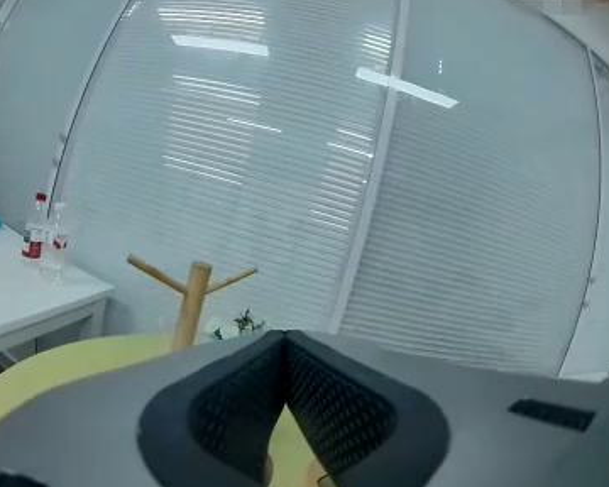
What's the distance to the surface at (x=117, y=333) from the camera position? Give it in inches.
30.1 inches
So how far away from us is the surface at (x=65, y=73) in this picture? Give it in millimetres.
628 millimetres
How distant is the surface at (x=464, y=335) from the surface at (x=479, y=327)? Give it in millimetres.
65 millimetres
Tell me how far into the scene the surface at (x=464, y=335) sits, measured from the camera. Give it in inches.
31.7 inches
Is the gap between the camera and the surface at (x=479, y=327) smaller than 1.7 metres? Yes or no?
yes
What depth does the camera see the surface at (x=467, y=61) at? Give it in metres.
0.715 metres
